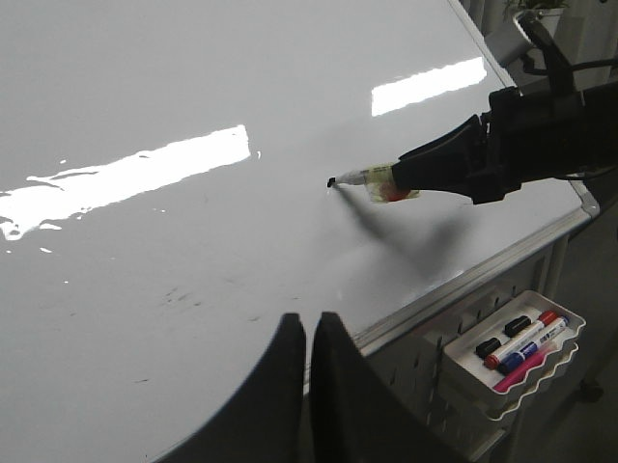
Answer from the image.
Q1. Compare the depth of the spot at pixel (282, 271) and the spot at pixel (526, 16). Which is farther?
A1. The spot at pixel (282, 271)

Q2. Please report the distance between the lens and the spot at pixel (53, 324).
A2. Roughly 30.2 cm

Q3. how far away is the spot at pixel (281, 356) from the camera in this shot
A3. Roughly 9.0 cm

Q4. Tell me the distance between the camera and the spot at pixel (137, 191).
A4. Roughly 35.9 cm

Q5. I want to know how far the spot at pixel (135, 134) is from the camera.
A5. Roughly 37.5 cm

